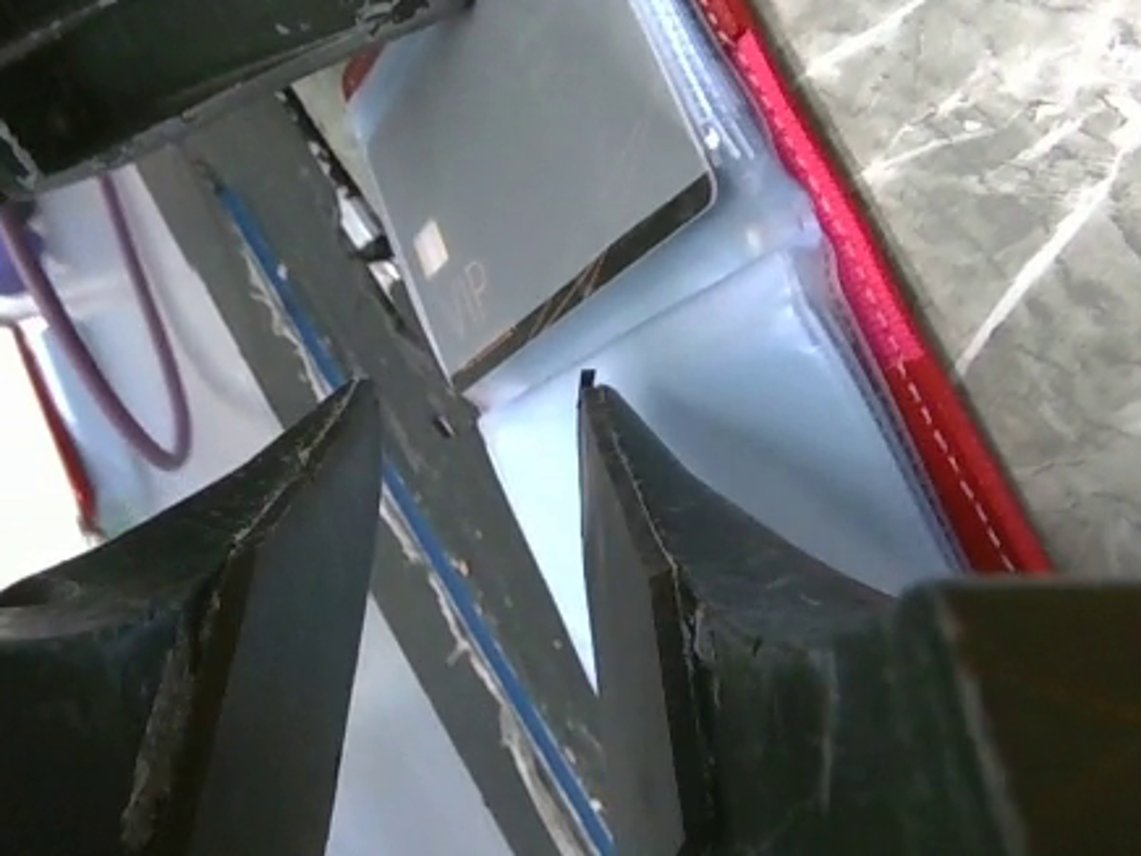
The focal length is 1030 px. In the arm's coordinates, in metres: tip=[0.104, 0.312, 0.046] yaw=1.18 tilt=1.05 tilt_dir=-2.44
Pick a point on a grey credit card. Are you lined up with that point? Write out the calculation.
Grey credit card: pixel (532, 153)
Going straight down, the gripper lands at: (608, 362)
Offset right in the image ~ -0.020 m
Offset up in the image ~ 0.028 m
Image right, in the arm's axes = (cos(yaw), sin(yaw)) = (cos(1.18), sin(1.18)) = (0.381, 0.925)
Image up, in the arm's axes = (-sin(yaw), cos(yaw)) = (-0.925, 0.381)
Move = offset right * image right + offset up * image up = -0.020 * (0.381, 0.925) + 0.028 * (-0.925, 0.381) = (-0.034, -0.008) m
Goal = tip + move = (0.104, 0.312) + (-0.034, -0.008) = (0.070, 0.304) m
Length of the move = sqrt((-0.034)**2 + (-0.008)**2) = 0.035 m
Lined up (within 0.02 m)? 0.035 >= 0.02, so no
